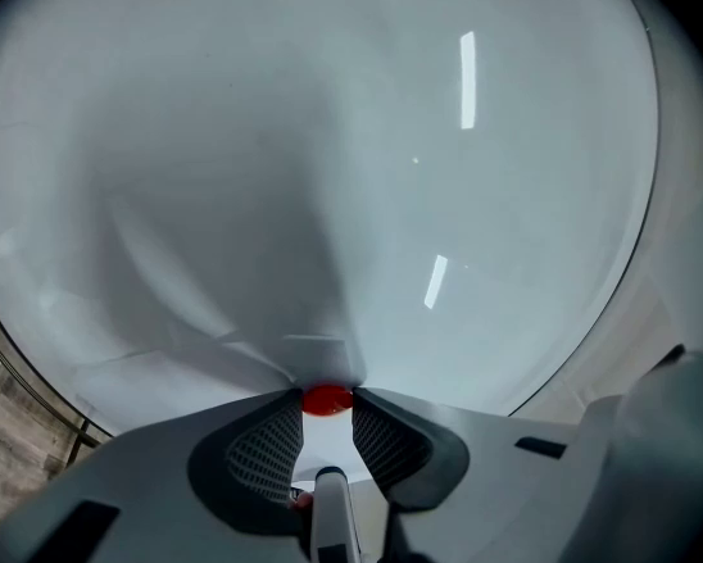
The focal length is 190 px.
Based on this photo, what's the distance between pixel [243, 357] and the red magnet at [326, 400]? (in inches)
2.2
depth of the red magnet at [326, 400]
(in inches)
4.0
What's the z-distance of pixel [275, 395] from the camera? (in inches)
3.5
Work out how far pixel [388, 446] is from the camera's viewpoint. (in inches)
2.7
I'd like to know which is nearer the camera: pixel [456, 372] or pixel [294, 361].
pixel [294, 361]
does the camera sit more than 7.9 inches from pixel [325, 353]
No
